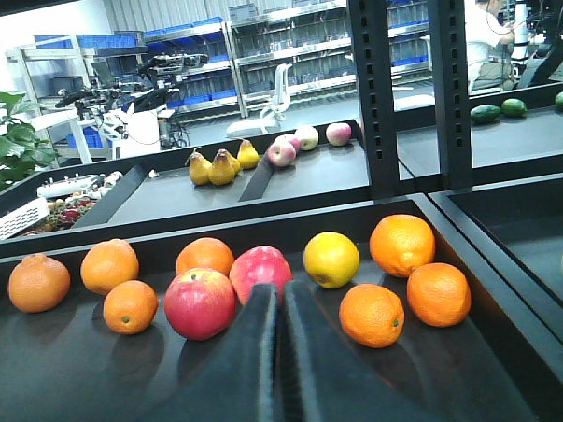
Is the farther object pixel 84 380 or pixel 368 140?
pixel 368 140

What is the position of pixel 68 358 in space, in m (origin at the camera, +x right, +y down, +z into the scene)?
(-0.296, 0.207, 0.663)

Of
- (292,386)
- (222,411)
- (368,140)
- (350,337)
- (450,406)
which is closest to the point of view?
(222,411)

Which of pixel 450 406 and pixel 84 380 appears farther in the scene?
pixel 84 380

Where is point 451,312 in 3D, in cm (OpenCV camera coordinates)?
(19.6, 11.6, 54.3)

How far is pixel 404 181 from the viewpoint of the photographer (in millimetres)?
872

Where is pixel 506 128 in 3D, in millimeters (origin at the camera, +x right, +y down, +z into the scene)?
(690, -254, 1439)

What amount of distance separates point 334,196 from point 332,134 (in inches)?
27.72

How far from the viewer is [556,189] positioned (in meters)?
0.815

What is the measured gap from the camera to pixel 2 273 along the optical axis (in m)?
0.883

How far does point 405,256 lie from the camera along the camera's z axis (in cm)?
63.9

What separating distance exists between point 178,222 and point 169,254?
0.151 meters

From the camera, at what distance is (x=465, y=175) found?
0.815 m

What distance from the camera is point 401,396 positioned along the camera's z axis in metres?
0.073

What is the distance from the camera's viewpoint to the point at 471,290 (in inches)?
21.72

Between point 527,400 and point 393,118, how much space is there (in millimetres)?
466

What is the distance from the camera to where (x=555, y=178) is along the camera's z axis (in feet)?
2.665

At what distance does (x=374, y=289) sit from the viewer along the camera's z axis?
0.543 metres

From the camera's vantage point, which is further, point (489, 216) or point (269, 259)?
point (489, 216)

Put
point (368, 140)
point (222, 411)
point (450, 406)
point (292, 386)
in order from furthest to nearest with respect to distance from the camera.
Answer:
1. point (368, 140)
2. point (450, 406)
3. point (292, 386)
4. point (222, 411)

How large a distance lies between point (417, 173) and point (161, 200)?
2.502 ft

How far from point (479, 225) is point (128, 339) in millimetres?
534

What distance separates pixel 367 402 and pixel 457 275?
0.526 meters
